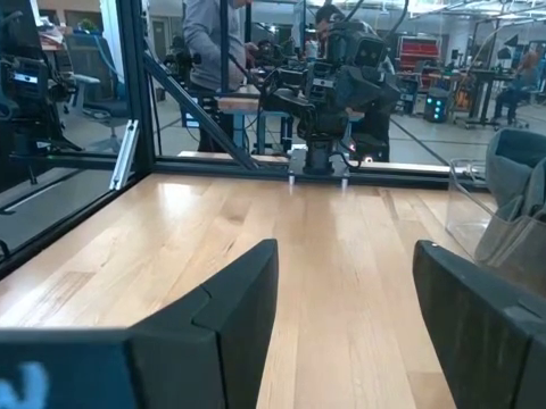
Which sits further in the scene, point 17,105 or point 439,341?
point 17,105

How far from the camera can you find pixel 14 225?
540 mm

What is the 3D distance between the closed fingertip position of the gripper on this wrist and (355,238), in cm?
43.2

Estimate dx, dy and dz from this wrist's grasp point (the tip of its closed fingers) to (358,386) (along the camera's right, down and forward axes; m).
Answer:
(0.047, 0.127, 0.180)

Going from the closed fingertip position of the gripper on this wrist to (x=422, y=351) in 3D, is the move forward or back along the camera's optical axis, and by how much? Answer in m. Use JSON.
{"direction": "forward", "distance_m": 0.213}

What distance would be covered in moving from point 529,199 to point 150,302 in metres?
0.394

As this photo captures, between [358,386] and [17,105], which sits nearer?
[358,386]

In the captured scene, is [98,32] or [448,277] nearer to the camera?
[448,277]

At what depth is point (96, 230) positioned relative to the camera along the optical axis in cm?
54.5

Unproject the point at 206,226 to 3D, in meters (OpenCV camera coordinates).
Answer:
(-0.097, 0.033, 0.559)

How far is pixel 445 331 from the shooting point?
0.272 ft

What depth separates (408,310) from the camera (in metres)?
0.376

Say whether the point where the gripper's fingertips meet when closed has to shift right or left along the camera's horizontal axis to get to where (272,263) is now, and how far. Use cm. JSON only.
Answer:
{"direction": "left", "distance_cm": 2.1}

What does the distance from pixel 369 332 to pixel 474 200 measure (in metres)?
0.261

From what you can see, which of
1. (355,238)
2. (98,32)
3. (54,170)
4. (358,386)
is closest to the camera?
(358,386)

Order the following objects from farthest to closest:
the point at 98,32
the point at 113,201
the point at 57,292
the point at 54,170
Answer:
the point at 98,32 → the point at 54,170 → the point at 113,201 → the point at 57,292

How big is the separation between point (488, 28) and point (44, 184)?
4.565 metres

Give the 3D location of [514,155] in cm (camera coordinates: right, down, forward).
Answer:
(25.2, -5.2, 36.3)

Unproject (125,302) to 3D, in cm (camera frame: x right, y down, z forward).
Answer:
(-14.9, 10.0, 39.2)

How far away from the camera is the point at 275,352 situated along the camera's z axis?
32.4cm

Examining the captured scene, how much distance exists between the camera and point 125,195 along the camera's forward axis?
66.6cm

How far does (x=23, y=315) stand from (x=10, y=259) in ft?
0.376

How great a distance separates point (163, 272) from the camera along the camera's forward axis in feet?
1.457

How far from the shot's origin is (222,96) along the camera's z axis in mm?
2138

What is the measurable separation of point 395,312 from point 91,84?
3766 millimetres

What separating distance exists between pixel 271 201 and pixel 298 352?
0.358 metres

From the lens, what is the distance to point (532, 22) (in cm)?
372.5
